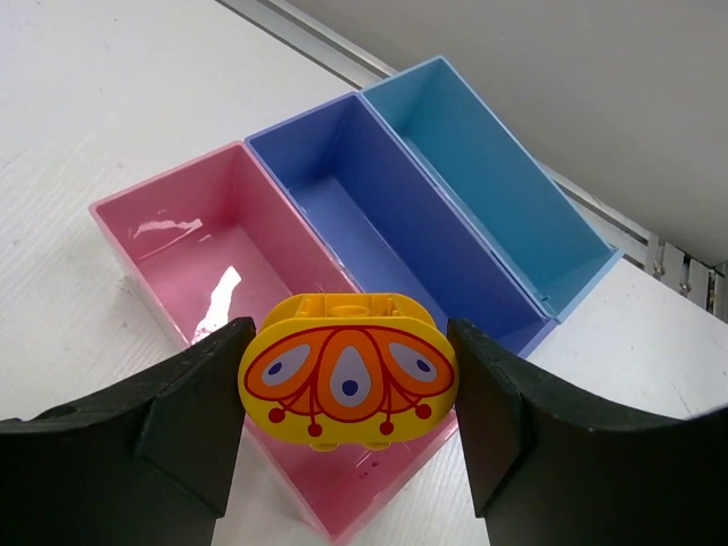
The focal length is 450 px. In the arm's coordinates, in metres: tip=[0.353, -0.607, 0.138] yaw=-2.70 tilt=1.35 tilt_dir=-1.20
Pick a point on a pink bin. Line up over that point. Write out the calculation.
Pink bin: pixel (188, 243)
Where the gripper would land: (349, 327)
Gap right in the image: about -0.068 m
Gap up in the image: about 0.078 m
Image right, in the arm's axes = (cos(yaw), sin(yaw)) = (cos(-2.70), sin(-2.70)) = (-0.904, -0.427)
Image up, in the arm's axes = (-sin(yaw), cos(yaw)) = (0.427, -0.904)
Move = gap right * image right + gap up * image up = -0.068 * (-0.904, -0.427) + 0.078 * (0.427, -0.904) = (0.095, -0.041) m
Target = tip + move = (0.353, -0.607) + (0.095, -0.041) = (0.448, -0.648) m
Distance to move = sqrt(0.095^2 + (-0.041)^2) = 0.103 m
Lined up to begin with (within 0.02 m)? 0.103 >= 0.02, so no
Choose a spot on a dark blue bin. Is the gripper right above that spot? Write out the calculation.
Dark blue bin: pixel (364, 199)
Where the gripper would land: (349, 327)
Gap right in the image: about 0.034 m
Gap up in the image: about 0.122 m
Image right, in the arm's axes = (cos(yaw), sin(yaw)) = (cos(-2.70), sin(-2.70)) = (-0.904, -0.427)
Image up, in the arm's axes = (-sin(yaw), cos(yaw)) = (0.427, -0.904)
Move = gap right * image right + gap up * image up = 0.034 * (-0.904, -0.427) + 0.122 * (0.427, -0.904) = (0.021, -0.125) m
Target = tip + move = (0.353, -0.607) + (0.021, -0.125) = (0.374, -0.732) m
Distance to move = sqrt(0.021^2 + (-0.125)^2) = 0.127 m
Lined up (within 0.02 m)? 0.127 >= 0.02, so no
